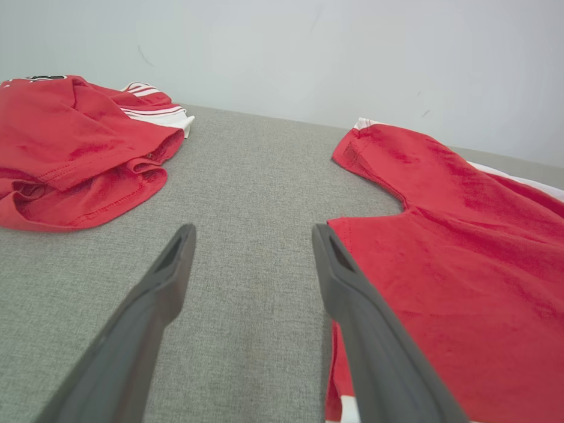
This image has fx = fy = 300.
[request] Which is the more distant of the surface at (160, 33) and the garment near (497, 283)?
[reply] The surface at (160, 33), by depth.
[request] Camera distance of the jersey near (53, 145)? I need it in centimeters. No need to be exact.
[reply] Its depth is about 22 cm.
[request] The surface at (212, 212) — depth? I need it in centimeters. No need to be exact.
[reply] The depth is 24 cm.
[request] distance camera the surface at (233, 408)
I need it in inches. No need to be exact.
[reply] It's about 6 in away.
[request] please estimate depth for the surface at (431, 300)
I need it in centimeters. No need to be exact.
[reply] It's about 22 cm away.
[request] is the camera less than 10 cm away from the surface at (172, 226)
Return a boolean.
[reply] False
